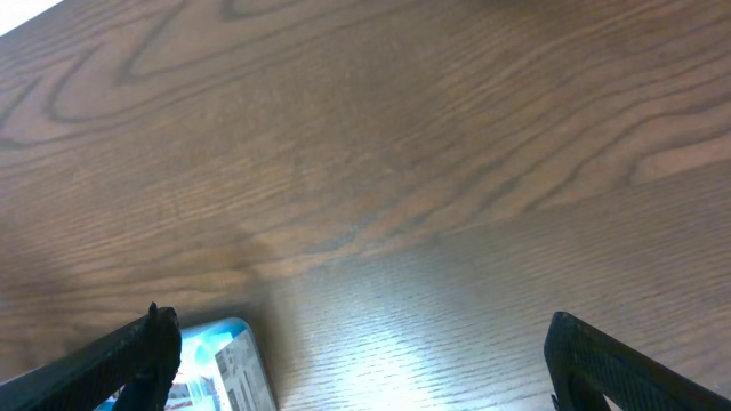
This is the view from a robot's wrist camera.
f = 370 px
Relative to the camera, point (696,46) sits at a depth of 262 mm.
From point (696,46) to point (59,258) it is 627 mm.
distance from point (278,274) to point (90,259) is roughly 228 mm
In camera coordinates, point (278,274) has a depth of 352 mm.
Seen from the camera, point (338,348) lies at a depth of 340 mm.
Between point (283,32) and point (90,259), the one closer to the camera is point (283,32).
The distance between the lens and point (442,127) is 307 mm.
